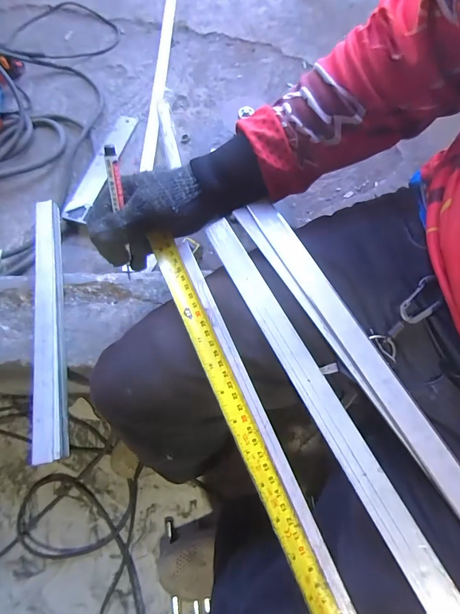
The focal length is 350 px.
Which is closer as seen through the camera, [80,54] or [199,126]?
[199,126]

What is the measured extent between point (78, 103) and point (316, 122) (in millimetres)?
704

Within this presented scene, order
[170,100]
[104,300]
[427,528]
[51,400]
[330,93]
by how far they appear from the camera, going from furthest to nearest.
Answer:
[170,100]
[104,300]
[51,400]
[330,93]
[427,528]

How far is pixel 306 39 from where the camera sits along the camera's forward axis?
837mm

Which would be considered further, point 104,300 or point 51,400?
point 104,300

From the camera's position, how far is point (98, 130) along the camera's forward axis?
2.488ft

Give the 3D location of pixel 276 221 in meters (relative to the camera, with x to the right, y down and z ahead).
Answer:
(0.046, -0.084, 0.343)

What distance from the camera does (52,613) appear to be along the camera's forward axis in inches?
26.83

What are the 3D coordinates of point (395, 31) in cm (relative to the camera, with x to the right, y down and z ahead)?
(12.9, -21.4, 26.9)

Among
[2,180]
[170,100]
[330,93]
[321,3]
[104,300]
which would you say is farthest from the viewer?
[321,3]

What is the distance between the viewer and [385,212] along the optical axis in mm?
354

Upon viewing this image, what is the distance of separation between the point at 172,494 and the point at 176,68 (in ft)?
3.219

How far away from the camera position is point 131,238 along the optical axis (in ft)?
1.094

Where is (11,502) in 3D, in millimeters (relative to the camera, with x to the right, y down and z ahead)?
(-467, 418, 741)

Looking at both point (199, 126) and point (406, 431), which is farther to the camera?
point (199, 126)

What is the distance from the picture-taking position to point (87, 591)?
2.266 ft

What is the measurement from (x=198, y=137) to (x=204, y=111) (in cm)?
6.8

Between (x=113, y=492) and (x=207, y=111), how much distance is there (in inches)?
33.80

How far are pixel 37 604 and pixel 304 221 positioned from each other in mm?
923

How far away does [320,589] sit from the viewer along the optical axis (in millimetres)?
242

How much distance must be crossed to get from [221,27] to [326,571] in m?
1.098

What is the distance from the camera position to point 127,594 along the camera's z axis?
0.677 meters

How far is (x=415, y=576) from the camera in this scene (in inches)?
9.24
